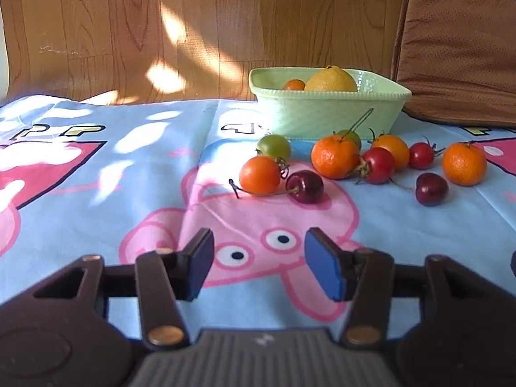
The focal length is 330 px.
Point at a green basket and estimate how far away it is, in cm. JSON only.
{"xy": [292, 114], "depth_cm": 33.0}
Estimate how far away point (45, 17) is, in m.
0.453
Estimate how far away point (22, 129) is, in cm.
37.5
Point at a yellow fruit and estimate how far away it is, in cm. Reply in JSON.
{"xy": [332, 77], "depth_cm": 38.8}
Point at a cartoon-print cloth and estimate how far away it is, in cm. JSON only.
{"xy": [45, 182], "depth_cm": 25.6}
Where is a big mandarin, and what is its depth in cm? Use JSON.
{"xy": [463, 160], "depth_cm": 24.8}
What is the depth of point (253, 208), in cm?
23.2
